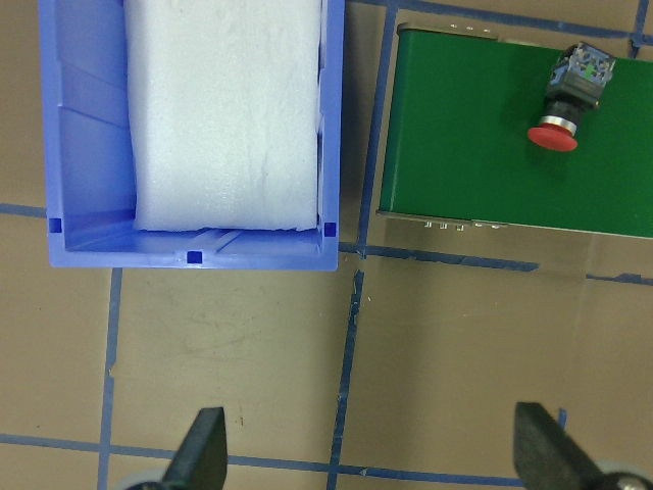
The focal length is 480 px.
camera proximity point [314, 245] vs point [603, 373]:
Point [314, 245]
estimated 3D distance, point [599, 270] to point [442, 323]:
17 cm
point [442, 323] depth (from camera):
49 cm
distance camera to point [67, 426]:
48 cm
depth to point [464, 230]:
47 cm
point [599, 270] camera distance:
49 cm
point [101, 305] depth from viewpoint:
47 cm
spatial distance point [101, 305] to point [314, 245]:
24 cm
